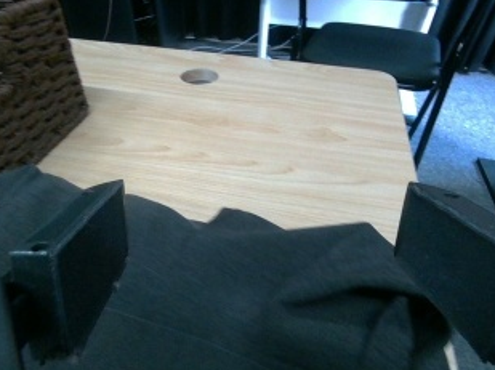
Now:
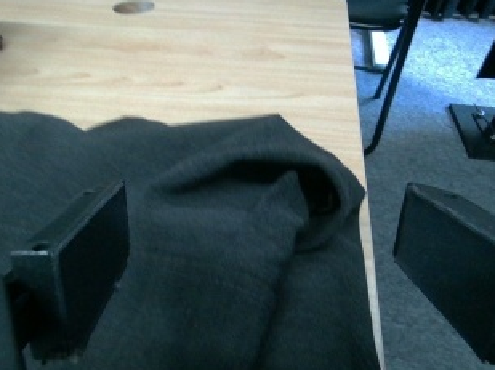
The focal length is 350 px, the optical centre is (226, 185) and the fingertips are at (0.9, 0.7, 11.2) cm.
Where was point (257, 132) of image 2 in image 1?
[356, 244]
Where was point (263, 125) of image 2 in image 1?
[359, 236]
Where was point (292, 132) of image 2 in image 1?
[385, 244]
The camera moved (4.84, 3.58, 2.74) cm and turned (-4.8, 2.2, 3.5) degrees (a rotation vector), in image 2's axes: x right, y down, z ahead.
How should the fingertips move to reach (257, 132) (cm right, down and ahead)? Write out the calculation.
Same point in image 1: (356, 244)
Lens distortion: small
With the camera's turn undone = (356, 244) rotated by (4.8, -2.2, -3.5) degrees = (342, 206)
Shift in x = 342 - 257 = 85 px
Pixels from centre = 342 - 226 = 116 px
Depth = (focal length × move right - pixels from centre × move ahead) / shift = (350 × 4.84 - 116 × 2.74) / 85 = (1694 - 317.84) / 85 = 1376.16 / 85 = 16.2 cm
Right of the camera = (x - centre x) × depth / focal length = (257 - 226) × 16.2 / 350 = 1.4 cm
Down from the camera = (y - centre y) × depth / focal length = (132 - 185) × 16.2 / 350 = -2.5 cm
Offset = (right, down, depth) - fingertips = (1.4, -2.5, 16.2) - (0.9, 0.7, 11.2) = (0.5, -3.2, 5.0) cm
Would closing now pinch that exact spot? no
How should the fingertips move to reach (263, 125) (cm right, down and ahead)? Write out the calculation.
Same point in image 1: (359, 236)
Lens distortion: small
With the camera's turn undone = (359, 236) rotated by (4.8, -2.2, -3.5) degrees = (345, 198)
Shift in x = 345 - 263 = 82 px
Pixels from centre = 345 - 226 = 119 px
Depth = (focal length × move right - pixels from centre × move ahead) / shift = (350 × 4.84 - 119 × 2.74) / 82 = (1694 - 326.06) / 82 = 1367.94 / 82 = 16.7 cm
Right of the camera = (x - centre x) × depth / focal length = (263 - 226) × 16.7 / 350 = 1.8 cm
Down from the camera = (y - centre y) × depth / focal length = (125 - 185) × 16.7 / 350 = -2.9 cm
Offset = (right, down, depth) - fingertips = (1.8, -2.9, 16.7) - (0.9, 0.7, 11.2) = (0.9, -3.6, 5.5) cm
Would closing now pinch that exact spot? no
